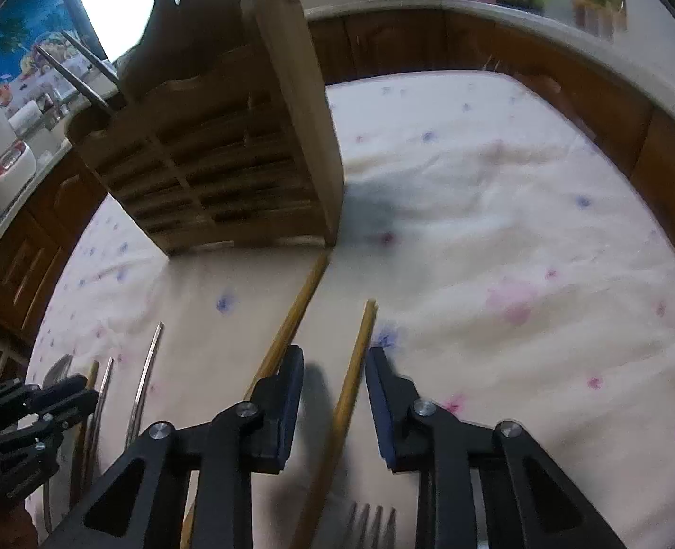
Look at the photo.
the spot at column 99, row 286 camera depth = 21.1 cm
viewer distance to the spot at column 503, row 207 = 16.0 cm
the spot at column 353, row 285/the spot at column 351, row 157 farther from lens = The spot at column 351, row 157
